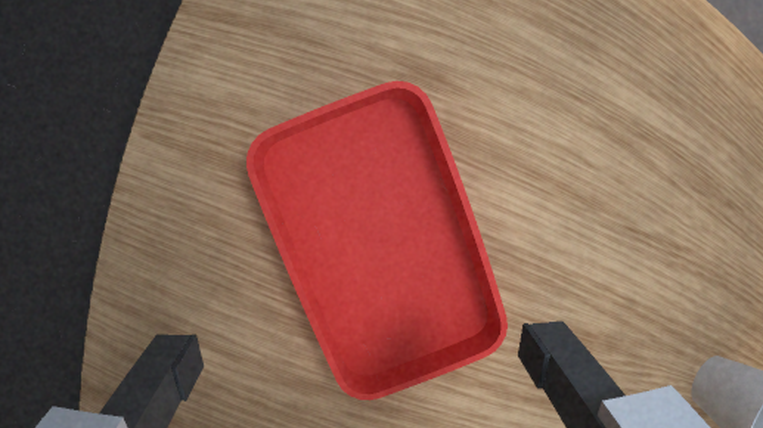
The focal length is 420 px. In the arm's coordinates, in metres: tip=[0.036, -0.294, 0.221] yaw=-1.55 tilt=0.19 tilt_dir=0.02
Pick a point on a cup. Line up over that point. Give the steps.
Cup: at (743, 402)
Going straight down, the gripper lands at: (357, 270)
Error right in the picture: about 0.286 m
Error up in the picture: about -0.104 m
Picture right, in the arm's axes = (cos(yaw), sin(yaw)) = (cos(-1.55), sin(-1.55)) = (0.021, -1.000)
Picture up, in the arm's axes = (-sin(yaw), cos(yaw)) = (1.000, 0.021)
Move = error right * picture right + error up * picture up = 0.286 * (0.021, -1.000) + (-0.104) * (1.000, 0.021) = (-0.098, -0.288) m
Target = tip + move = (0.036, -0.294) + (-0.098, -0.288) = (-0.062, -0.582) m
Distance to move = sqrt((-0.098)^2 + (-0.288)^2) = 0.304 m
Lined up to begin with (within 0.02 m)? 0.304 >= 0.02, so no
